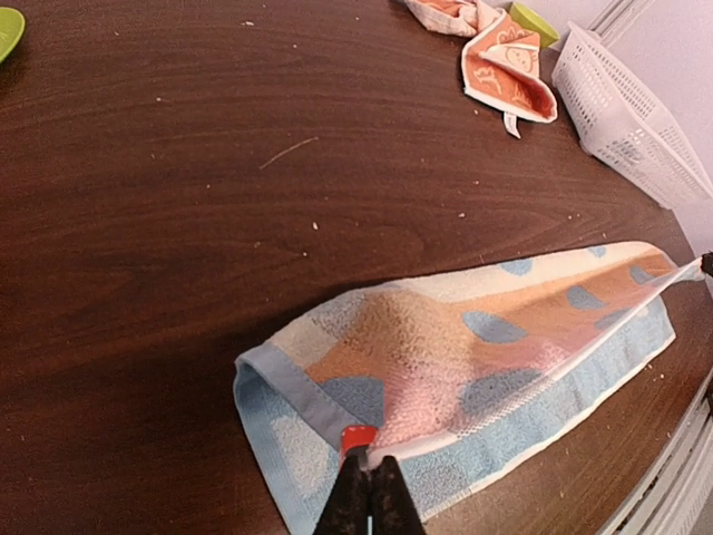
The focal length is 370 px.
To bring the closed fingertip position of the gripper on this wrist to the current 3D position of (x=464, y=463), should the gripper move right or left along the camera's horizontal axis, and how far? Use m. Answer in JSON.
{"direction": "right", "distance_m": 0.057}

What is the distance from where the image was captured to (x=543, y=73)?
1.750 feet

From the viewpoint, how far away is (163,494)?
13.8 centimetres

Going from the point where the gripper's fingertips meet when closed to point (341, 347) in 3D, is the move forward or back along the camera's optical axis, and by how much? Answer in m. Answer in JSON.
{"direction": "forward", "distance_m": 0.091}

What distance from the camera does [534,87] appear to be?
396mm

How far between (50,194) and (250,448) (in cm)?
18.8

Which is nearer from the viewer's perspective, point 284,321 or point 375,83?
point 284,321

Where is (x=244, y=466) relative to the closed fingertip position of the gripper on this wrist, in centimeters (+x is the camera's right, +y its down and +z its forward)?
(-5.9, 3.7, 6.6)

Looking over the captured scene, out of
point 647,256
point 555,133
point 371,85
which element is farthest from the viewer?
point 555,133

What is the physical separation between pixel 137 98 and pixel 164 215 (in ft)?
0.35

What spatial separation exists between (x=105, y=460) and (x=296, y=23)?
397mm

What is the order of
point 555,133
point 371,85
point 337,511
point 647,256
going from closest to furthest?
point 337,511, point 371,85, point 647,256, point 555,133

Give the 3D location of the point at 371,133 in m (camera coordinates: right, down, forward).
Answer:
(0.005, -0.116, 0.285)

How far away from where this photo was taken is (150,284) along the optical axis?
0.575ft

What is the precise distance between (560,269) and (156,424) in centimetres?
32.2

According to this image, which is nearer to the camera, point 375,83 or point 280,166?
point 280,166

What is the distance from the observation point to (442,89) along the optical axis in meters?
0.36

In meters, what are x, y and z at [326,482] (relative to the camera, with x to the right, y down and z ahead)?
(-0.019, 0.100, 0.166)

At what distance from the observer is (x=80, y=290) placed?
6.21 inches

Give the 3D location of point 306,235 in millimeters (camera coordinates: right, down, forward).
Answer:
(-36, -26, 224)

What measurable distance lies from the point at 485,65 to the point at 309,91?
26.0cm

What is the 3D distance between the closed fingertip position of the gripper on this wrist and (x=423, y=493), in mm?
115

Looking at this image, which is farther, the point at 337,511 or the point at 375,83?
the point at 375,83

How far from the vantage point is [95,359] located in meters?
0.15

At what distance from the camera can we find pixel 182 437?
6.03 inches

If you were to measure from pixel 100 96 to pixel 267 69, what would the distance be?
138 millimetres

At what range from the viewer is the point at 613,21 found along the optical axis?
599 mm
